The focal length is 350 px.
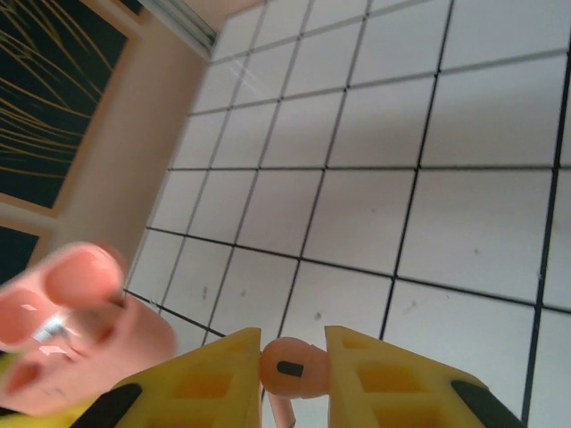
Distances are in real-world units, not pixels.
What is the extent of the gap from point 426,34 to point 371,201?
0.186 m

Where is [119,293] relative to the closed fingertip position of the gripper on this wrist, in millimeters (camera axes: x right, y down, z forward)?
(-57, -9, 23)

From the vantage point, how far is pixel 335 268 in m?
0.331

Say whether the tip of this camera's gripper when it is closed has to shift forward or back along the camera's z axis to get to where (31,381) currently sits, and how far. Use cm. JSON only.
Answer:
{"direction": "forward", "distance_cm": 2.3}

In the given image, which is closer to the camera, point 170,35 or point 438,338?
point 438,338

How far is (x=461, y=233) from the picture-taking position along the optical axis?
0.274m

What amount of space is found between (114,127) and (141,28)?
0.181m

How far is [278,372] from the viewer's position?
0.293 feet

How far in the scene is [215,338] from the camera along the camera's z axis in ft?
1.282

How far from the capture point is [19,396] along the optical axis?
0.114m

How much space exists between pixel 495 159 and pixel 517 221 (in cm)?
5.5

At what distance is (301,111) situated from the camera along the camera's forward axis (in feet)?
1.417

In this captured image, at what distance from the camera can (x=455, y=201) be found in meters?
0.285

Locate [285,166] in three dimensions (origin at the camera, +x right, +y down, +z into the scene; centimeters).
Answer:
(0.1, -6.1, 41.6)

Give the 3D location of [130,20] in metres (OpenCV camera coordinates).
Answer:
(-0.260, -0.333, 0.587)

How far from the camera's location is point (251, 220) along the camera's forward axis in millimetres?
420

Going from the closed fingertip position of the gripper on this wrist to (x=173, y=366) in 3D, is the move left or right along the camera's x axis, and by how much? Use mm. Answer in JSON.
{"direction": "left", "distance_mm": 25}

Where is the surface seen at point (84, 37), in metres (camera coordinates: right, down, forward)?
(-0.309, -0.277, 0.537)

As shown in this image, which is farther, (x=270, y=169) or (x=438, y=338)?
(x=270, y=169)

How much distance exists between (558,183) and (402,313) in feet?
0.477

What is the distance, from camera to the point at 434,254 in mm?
281

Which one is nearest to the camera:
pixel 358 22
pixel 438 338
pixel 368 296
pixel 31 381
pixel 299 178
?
pixel 31 381

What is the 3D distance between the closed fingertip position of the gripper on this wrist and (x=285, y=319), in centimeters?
25.9

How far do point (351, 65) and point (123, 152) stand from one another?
40.3 cm

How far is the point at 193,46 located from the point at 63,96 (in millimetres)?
262

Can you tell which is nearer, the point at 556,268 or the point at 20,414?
the point at 20,414

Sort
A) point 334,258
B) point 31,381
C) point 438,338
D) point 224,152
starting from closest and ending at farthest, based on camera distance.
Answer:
point 31,381
point 438,338
point 334,258
point 224,152
